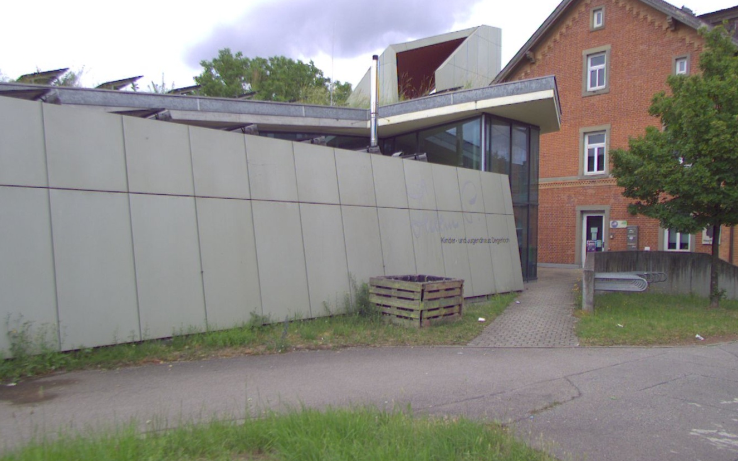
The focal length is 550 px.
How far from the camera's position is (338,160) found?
1076 cm

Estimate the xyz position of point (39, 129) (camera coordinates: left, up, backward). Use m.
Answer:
(4.18, 1.23, -7.10)

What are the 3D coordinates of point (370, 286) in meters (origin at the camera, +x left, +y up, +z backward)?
(-0.03, -1.03, -10.49)

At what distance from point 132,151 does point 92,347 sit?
8.79 feet

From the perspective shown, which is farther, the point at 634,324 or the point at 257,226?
the point at 634,324

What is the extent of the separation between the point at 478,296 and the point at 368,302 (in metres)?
3.77

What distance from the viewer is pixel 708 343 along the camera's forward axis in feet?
31.0

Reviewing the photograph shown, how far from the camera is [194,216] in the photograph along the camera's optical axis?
8.40 m

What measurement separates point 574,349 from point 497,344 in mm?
1151

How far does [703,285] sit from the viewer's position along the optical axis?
59.9 ft

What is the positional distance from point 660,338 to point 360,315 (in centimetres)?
527

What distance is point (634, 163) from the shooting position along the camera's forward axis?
15.2 meters

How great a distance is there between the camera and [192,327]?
26.3 feet

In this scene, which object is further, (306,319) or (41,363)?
(306,319)

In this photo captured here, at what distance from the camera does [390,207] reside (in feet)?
37.9

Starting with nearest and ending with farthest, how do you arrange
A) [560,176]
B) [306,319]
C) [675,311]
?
[306,319] → [675,311] → [560,176]

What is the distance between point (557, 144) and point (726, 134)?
12688 millimetres

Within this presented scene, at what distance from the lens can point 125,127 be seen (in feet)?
26.0

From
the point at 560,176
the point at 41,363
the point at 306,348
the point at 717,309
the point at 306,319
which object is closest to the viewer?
the point at 41,363

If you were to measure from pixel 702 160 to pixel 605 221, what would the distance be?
10.9 m

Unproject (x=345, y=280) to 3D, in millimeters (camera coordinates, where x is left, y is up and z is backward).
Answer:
(444, -913, -10328)

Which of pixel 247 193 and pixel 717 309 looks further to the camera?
pixel 717 309

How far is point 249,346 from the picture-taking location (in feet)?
25.4
